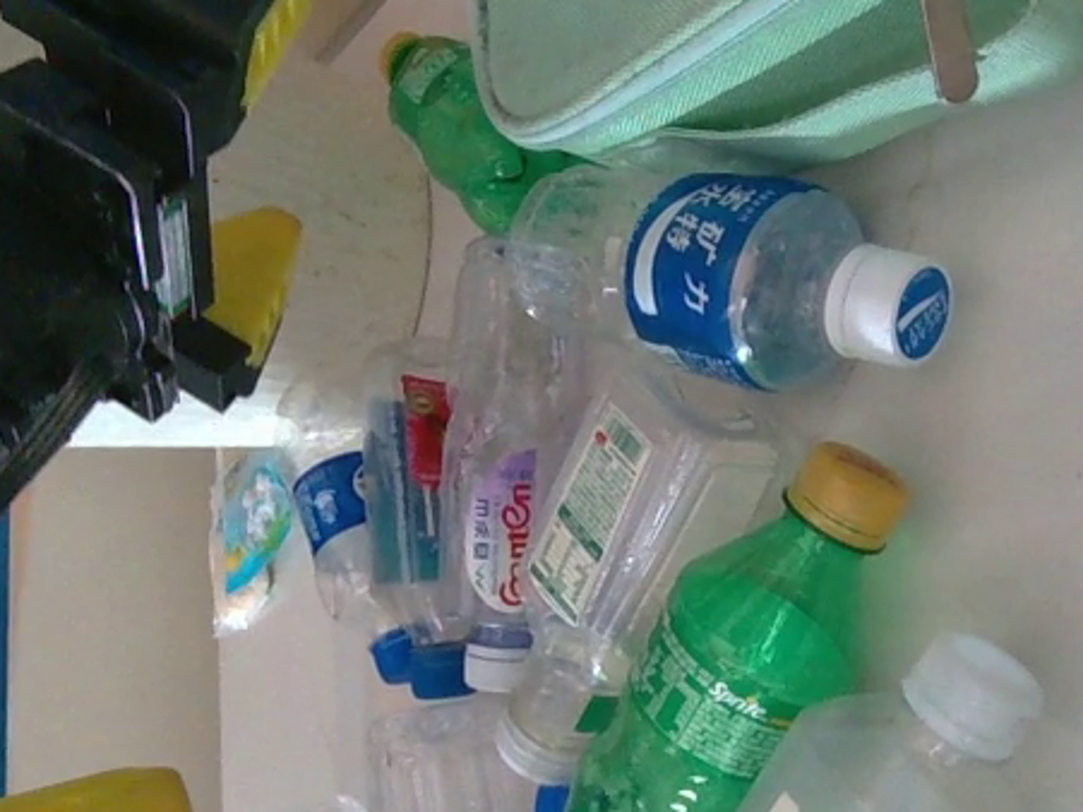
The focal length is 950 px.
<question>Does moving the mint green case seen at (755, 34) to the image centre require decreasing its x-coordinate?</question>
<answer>yes</answer>
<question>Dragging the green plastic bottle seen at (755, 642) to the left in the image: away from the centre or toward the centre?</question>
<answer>toward the centre</answer>
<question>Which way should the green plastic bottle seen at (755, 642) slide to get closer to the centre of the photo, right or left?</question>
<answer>left</answer>
